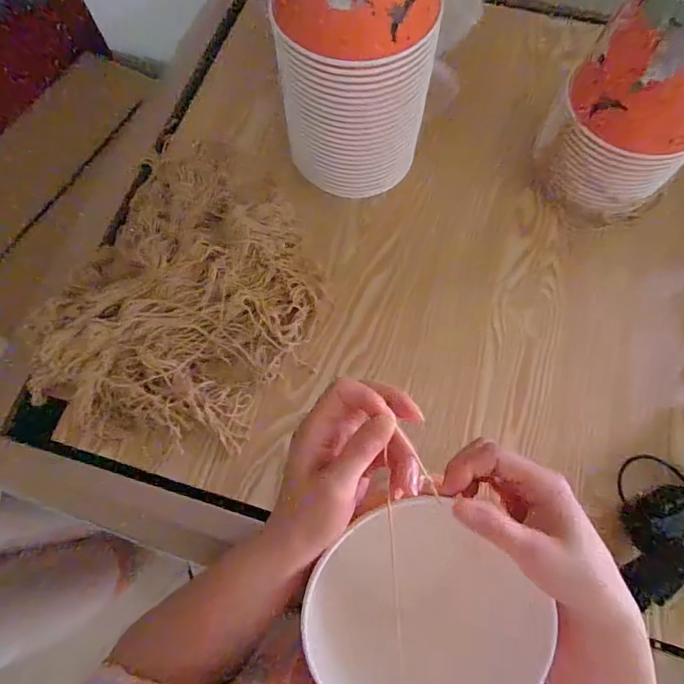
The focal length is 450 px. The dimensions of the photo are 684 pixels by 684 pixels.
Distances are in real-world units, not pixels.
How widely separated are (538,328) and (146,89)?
1.908 feet

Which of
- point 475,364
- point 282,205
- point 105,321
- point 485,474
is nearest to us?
point 485,474

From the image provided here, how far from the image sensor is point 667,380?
50.9cm

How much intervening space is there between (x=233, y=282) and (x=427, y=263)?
238 millimetres

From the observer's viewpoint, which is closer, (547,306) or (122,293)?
(122,293)

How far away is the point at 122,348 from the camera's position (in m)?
0.47

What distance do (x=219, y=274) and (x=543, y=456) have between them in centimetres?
39.2

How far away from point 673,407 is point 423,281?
306mm

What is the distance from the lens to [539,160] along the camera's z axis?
22.70 inches

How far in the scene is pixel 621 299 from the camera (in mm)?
548

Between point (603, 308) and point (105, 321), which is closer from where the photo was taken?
point (105, 321)

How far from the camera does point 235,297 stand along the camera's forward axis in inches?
19.10

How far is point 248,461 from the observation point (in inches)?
18.97

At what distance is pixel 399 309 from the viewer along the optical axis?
1.767ft

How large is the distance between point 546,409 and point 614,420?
0.07m

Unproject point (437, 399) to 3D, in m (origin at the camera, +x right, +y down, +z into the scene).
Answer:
(0.106, 0.063, 0.502)

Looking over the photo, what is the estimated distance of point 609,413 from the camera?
497 mm

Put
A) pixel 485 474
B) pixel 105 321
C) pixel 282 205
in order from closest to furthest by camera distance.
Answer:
1. pixel 485 474
2. pixel 105 321
3. pixel 282 205

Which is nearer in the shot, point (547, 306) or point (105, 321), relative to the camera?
point (105, 321)

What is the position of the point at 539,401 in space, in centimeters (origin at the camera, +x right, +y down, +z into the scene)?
(21.8, 6.6, 50.1)

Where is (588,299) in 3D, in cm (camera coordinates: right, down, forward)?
(29.8, -5.2, 54.9)

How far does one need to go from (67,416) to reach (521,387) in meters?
0.49

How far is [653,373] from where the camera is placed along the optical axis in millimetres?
513
